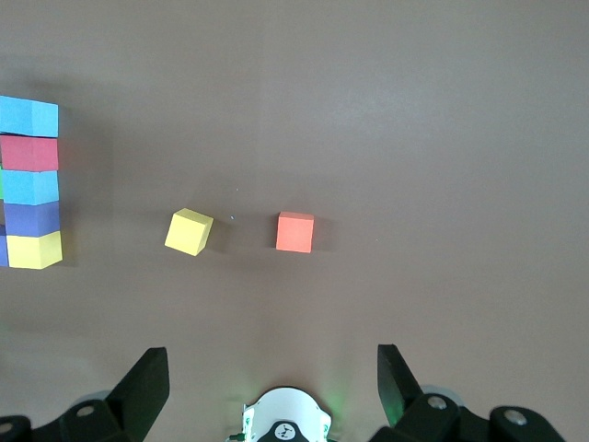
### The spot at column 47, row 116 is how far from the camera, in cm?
~63 cm.

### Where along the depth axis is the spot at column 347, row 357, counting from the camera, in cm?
~74 cm.

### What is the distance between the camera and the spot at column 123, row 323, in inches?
~29 in.

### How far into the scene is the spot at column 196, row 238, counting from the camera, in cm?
~63 cm.

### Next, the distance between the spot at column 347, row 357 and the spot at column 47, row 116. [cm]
~74 cm.

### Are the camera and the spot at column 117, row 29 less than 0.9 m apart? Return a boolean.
True

